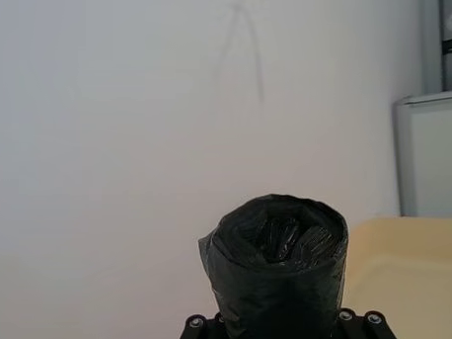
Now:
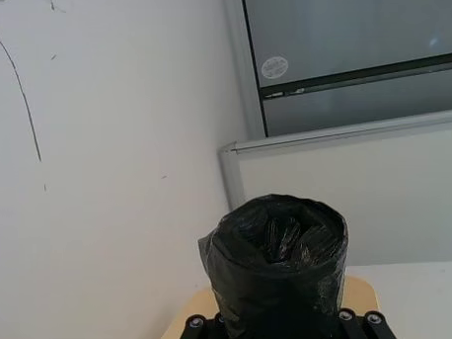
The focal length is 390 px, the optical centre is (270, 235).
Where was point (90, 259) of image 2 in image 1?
[286, 181]
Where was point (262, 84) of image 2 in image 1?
[446, 37]
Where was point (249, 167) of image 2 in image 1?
[422, 121]
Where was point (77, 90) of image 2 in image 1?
[289, 52]
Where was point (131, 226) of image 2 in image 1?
[316, 162]
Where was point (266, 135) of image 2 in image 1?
[444, 89]
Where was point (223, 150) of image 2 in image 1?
[397, 104]
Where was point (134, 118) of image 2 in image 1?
[326, 73]
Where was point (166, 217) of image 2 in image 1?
[342, 159]
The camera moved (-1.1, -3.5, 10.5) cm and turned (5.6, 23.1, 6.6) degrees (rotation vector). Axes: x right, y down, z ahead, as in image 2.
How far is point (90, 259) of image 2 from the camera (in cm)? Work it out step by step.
In image 1: (286, 181)
Lens distortion: small
Without the rotation = (286, 181) rotated by (-5.6, -23.1, -6.6) degrees = (118, 225)
Shift in y = 225 − 259 = -34 px
Pixels from centre = 225 − 235 = -10 px
Depth = (focal length × move down − pixels from centre × move ahead) ÷ shift = (390 × (-3.5) − (-10) × 10.5) ÷ (-34) = (-1365 − (-105)) ÷ (-34) = -1260 ÷ (-34) = 37.1 cm
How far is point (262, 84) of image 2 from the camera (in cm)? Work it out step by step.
In image 1: (446, 37)
Lens distortion: small
Without the rotation = (446, 37) rotated by (-5.6, -23.1, -6.6) degrees = (256, 88)
Shift in x = 256 − 262 = -6 px, too small to triangulate
Depth by eye ≈ 93.5 cm
